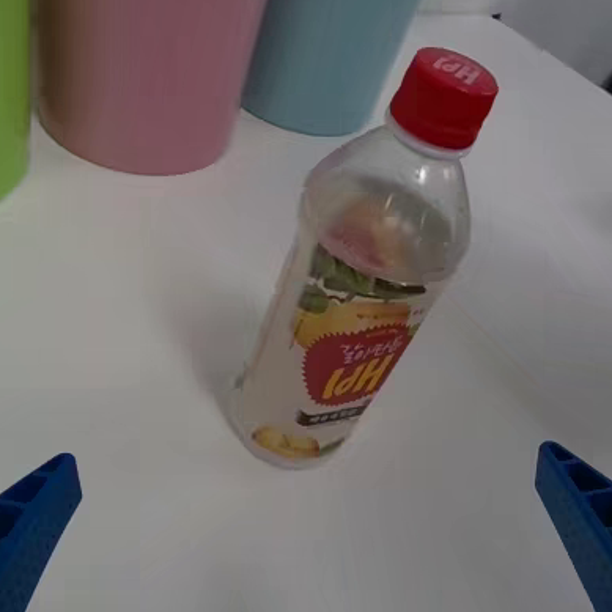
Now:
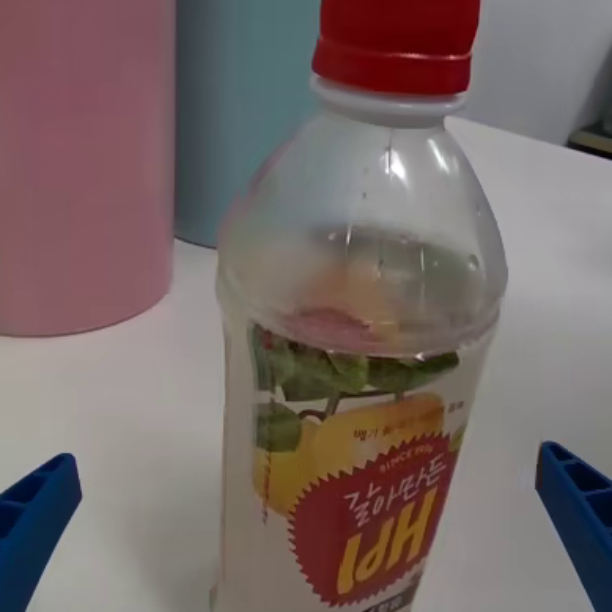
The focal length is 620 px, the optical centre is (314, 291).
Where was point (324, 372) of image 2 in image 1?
[350, 278]
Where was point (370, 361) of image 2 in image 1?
[376, 279]
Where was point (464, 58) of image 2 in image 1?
[475, 130]
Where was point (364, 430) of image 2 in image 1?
[362, 314]
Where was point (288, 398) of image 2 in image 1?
[325, 286]
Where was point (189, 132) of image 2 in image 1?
[271, 18]
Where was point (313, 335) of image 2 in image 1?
[350, 258]
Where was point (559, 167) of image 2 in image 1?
[587, 109]
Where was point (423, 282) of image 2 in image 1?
[417, 246]
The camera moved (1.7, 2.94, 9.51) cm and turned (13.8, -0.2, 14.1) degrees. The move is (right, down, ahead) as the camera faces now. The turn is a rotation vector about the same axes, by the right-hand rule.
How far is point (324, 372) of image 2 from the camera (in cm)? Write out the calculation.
Same point in image 1: (350, 278)
Lens distortion: small
With the camera's turn undone = (350, 278) rotated by (-13.8, 0.2, -14.1) degrees = (367, 419)
Parallax in y = 419 - 372 = 47 px
Pixels from centre = 419 - 291 = 128 px
Depth = (focal length * move down - pixels from centre * move ahead) / parallax = (620 * 2.94 - 128 * 9.51) / 47 = (1822.8 - 1217.28) / 47 = 605.52 / 47 = 12.9 cm
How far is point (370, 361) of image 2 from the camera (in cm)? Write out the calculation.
Same point in image 1: (376, 279)
Lens distortion: small
With the camera's turn undone = (376, 279) rotated by (-13.8, 0.2, -14.1) degrees = (393, 413)
Parallax in y = 413 - 361 = 52 px
Pixels from centre = 413 - 291 = 122 px
Depth = (focal length * move down - pixels from centre * move ahead) / parallax = (620 * 2.94 - 122 * 9.51) / 52 = (1822.8 - 1160.22) / 52 = 662.58 / 52 = 12.7 cm
